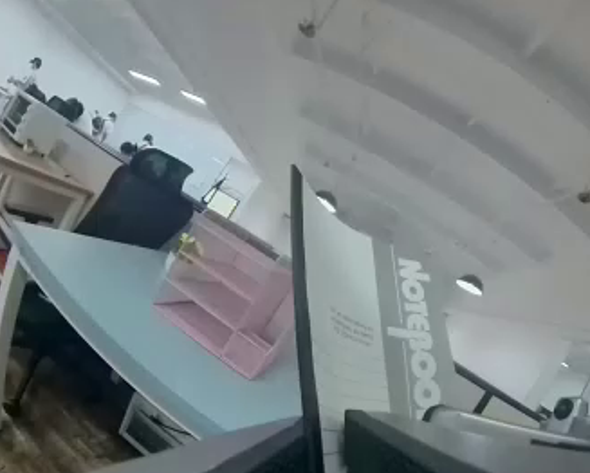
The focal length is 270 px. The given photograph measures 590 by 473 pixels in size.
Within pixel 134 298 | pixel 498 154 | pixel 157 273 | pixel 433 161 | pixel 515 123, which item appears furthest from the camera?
pixel 433 161

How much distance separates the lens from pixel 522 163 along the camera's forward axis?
2.718 meters

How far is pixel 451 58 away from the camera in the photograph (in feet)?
7.241

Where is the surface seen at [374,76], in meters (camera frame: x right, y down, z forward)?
(0.998, -2.149, 3.317)

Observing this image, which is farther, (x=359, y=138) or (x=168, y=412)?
(x=359, y=138)

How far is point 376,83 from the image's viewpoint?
11.035ft

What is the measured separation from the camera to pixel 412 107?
3218 millimetres

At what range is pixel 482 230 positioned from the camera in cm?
407.5

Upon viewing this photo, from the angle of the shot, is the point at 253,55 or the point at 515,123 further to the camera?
the point at 253,55

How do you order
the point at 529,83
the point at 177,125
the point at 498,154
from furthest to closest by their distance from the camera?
the point at 177,125 → the point at 498,154 → the point at 529,83

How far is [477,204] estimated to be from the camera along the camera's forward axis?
12.542 ft

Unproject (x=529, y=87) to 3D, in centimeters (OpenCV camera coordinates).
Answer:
(204.8, -143.3, 182.2)

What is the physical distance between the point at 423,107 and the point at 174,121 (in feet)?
16.853

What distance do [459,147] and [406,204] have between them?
188.2cm

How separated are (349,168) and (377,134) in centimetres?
121.4

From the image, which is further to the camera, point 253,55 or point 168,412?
point 253,55

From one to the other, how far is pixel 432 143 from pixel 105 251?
13.263 feet

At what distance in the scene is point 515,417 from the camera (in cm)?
86.4

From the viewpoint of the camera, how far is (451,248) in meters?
4.807

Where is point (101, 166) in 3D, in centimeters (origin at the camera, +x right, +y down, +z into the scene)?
(-111.9, -42.2, 143.8)

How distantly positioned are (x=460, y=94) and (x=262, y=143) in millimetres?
3295

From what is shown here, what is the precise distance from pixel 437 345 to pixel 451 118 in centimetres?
378.0

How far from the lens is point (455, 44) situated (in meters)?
1.992
